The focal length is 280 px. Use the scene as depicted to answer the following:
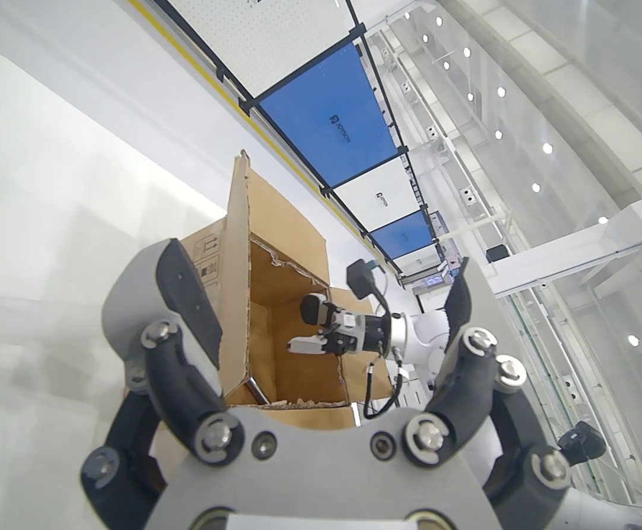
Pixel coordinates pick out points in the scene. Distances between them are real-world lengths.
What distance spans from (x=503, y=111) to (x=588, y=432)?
20.709 ft

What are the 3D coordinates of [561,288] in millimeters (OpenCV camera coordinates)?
(5236, 536, 5923)

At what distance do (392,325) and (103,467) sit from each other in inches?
15.71

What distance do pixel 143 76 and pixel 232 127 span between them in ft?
2.354

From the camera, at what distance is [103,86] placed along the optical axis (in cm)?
116.9

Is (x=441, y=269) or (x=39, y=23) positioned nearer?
(x=39, y=23)

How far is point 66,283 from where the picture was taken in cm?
32.7

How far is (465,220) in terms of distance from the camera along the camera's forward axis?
6.327 metres

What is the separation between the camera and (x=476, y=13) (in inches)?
194.16

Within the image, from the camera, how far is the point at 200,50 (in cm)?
198.9

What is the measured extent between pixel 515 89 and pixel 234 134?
6.141 meters

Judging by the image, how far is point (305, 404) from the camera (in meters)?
0.404

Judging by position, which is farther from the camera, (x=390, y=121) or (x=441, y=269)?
(x=441, y=269)

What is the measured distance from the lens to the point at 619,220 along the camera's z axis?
4226mm

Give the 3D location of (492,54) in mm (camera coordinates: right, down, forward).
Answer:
(3576, -4389, 5346)

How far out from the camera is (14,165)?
30.9 cm

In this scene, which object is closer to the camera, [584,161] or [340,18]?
[340,18]

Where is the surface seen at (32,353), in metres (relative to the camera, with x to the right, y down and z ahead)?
(-0.296, 0.091, 0.279)

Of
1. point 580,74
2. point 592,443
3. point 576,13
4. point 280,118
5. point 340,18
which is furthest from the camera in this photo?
point 580,74

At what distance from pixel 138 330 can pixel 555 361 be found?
8130 mm

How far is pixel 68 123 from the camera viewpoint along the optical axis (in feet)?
1.258

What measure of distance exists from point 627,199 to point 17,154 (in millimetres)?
6989

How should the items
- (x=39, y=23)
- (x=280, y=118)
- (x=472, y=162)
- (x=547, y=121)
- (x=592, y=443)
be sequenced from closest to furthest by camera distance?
(x=39, y=23) → (x=592, y=443) → (x=280, y=118) → (x=547, y=121) → (x=472, y=162)
